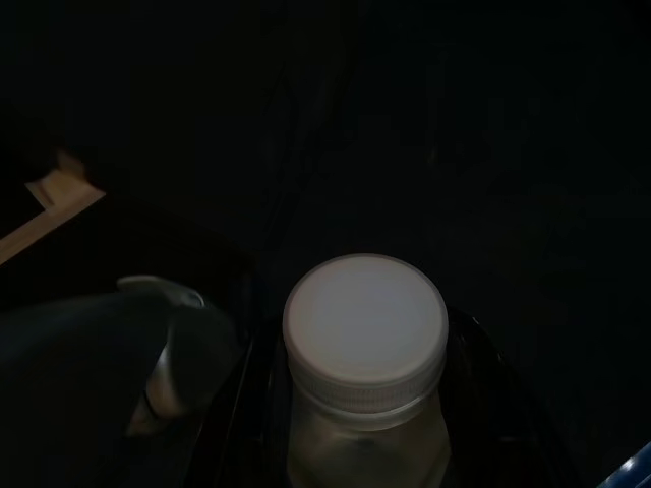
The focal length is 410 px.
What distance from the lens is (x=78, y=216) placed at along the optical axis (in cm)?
55.6

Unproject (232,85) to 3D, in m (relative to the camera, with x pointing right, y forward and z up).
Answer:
(-0.129, 0.568, 0.212)

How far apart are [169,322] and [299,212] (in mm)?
309

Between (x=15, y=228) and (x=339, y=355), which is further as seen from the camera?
(x=15, y=228)

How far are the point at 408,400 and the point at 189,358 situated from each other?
0.275 meters

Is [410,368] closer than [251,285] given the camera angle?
Yes

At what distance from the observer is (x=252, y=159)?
577mm

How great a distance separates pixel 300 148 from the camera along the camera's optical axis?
0.586m

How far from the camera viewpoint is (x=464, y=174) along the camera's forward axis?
0.597 metres

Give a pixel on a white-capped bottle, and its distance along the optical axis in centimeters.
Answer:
(364, 337), 8.0 centimeters

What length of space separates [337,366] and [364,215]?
517 millimetres

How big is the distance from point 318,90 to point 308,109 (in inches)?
1.19

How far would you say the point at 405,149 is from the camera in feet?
1.946

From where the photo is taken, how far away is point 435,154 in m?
0.595

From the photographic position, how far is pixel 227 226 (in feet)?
1.889

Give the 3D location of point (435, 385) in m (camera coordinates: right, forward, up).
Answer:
(0.022, 0.082, -0.029)

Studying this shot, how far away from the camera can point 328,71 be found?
58.7 cm
